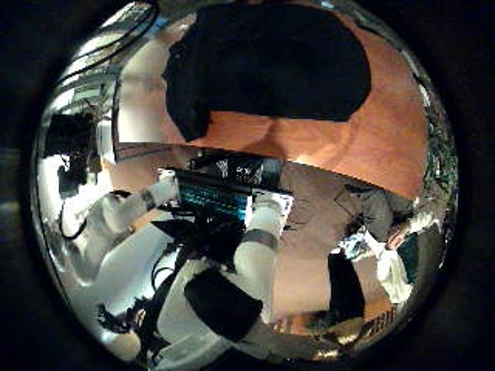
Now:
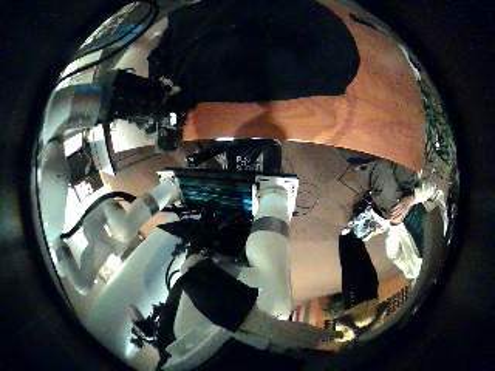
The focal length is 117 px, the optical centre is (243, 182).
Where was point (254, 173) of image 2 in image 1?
[251, 185]
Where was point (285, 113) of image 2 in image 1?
[288, 133]
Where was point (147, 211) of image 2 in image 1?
[143, 206]
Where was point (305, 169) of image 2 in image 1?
[302, 187]
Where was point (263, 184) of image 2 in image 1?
[259, 197]
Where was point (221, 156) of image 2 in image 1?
[223, 163]
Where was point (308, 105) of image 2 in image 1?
[312, 129]
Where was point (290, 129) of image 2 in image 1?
[290, 149]
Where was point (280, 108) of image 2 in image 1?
[284, 128]
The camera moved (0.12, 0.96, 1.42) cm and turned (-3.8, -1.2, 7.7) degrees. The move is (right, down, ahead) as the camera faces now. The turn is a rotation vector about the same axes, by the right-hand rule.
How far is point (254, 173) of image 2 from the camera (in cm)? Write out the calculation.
In image 1: (251, 185)
Lens distortion: small
Without the rotation = (251, 185) rotated by (3.8, 1.2, -7.7) degrees = (253, 176)
Parallax in y = 176 - 173 = 3 px, too small to triangulate
Depth: about 36.3 cm
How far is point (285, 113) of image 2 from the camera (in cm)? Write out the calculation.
In image 1: (288, 133)
Lens distortion: too large to triangulate
Depth: about 21.5 cm
